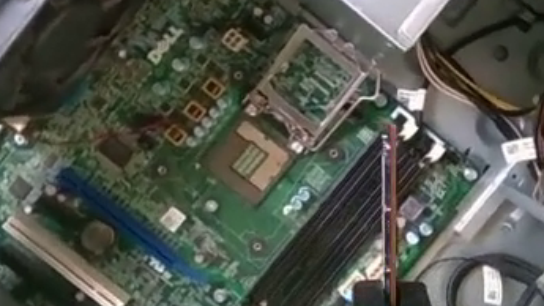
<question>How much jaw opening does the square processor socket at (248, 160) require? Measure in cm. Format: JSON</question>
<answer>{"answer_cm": 4.2}</answer>
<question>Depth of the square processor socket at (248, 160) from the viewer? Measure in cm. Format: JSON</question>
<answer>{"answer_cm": 38.4}</answer>
